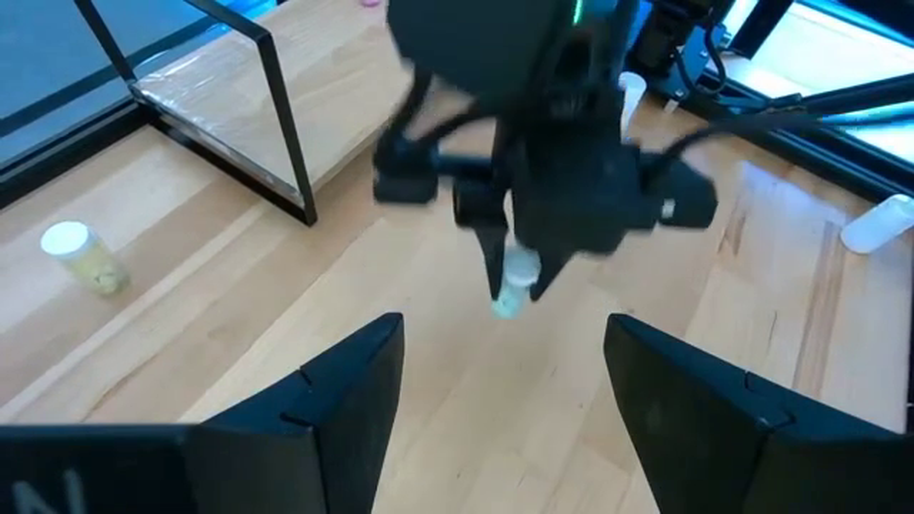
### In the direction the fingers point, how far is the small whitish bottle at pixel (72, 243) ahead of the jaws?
I'd say 187 millimetres.

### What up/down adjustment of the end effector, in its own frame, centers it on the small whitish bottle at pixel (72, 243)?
The gripper's vertical error to the small whitish bottle at pixel (72, 243), expressed in its own frame, is 36 millimetres down.

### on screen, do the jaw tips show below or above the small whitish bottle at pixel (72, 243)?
In the photo, the jaw tips are below the small whitish bottle at pixel (72, 243).

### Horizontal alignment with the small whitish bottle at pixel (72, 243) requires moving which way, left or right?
It's left for the small whitish bottle at pixel (72, 243).

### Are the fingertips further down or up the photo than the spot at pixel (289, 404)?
The fingertips are further up in the photo.

